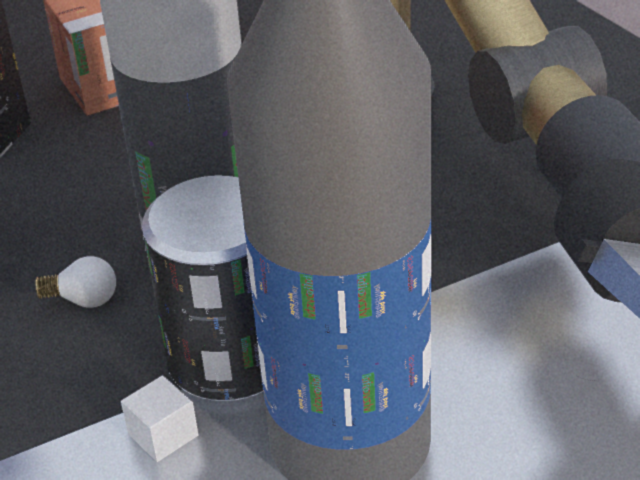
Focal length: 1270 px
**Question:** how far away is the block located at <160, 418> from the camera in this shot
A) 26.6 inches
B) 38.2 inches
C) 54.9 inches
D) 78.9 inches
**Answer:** A) 26.6 inches

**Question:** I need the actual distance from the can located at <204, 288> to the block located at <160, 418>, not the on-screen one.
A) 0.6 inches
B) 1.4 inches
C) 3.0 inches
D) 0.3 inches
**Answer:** C) 3.0 inches

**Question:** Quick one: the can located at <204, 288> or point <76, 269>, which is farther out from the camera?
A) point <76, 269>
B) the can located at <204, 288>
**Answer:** A) point <76, 269>

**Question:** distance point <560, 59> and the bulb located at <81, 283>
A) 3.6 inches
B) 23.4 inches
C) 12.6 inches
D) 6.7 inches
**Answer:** C) 12.6 inches

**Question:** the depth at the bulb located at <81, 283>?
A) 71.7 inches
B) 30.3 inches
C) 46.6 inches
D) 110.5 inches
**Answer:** B) 30.3 inches

